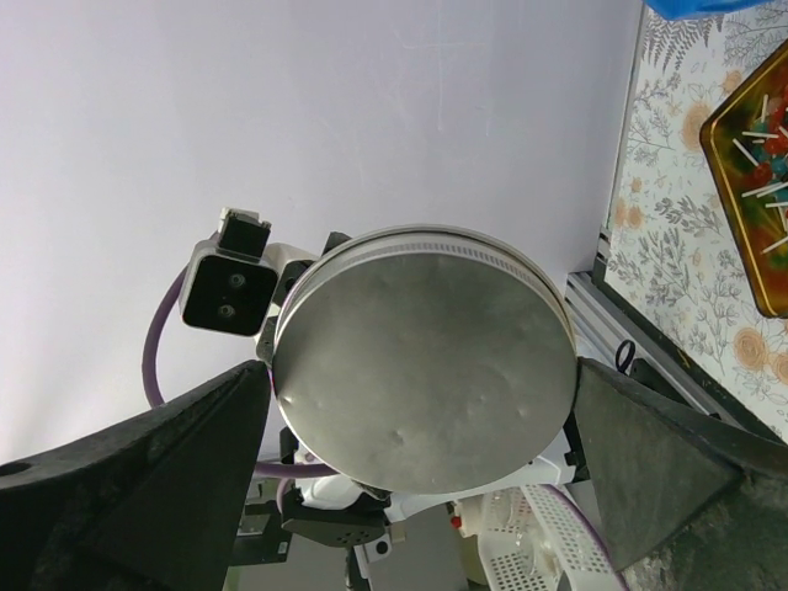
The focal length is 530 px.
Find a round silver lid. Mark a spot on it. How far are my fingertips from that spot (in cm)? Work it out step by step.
Where the fingertips would meet: pixel (419, 367), depth ≈ 14.9 cm
Round silver lid: pixel (426, 357), depth ≈ 13.8 cm
Forward = object depth − fingertip depth = 13.8 − 14.9 = -1.1 cm
Right of the fingertips ≈ 0.2 cm
Down from the fingertips ≈ -0.4 cm
Distance = √(forward² + right² + down²) = √((-1.1)² + 0.2² + (-0.4)²) = 1.2 cm
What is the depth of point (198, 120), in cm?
62.6
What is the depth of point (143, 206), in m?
0.663
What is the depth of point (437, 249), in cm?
12.6
